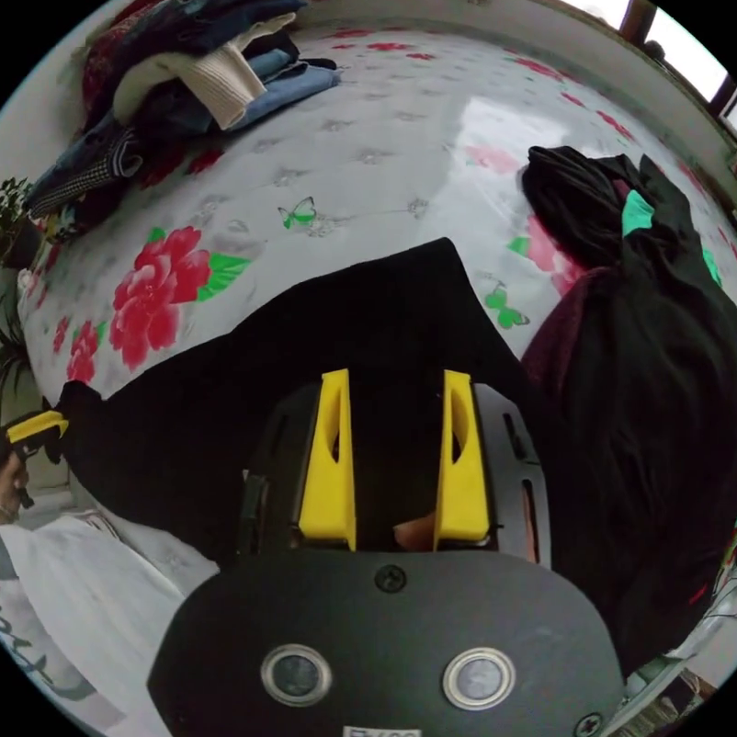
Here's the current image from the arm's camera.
Operator: Which is further off, the spot at column 606, row 332 or the spot at column 340, row 250?
(1) the spot at column 340, row 250 (2) the spot at column 606, row 332
Robot: (1)
Operator: camera-to-spot at column 165, row 247 minus camera-to-spot at column 495, row 291?
(1) 5.4 cm (2) 3.6 cm
Robot: (1)
Operator: Estimate the true distance between the spot at column 340, row 250 and the spot at column 165, row 247.
(1) 30.5 cm (2) 16.8 cm
Robot: (1)
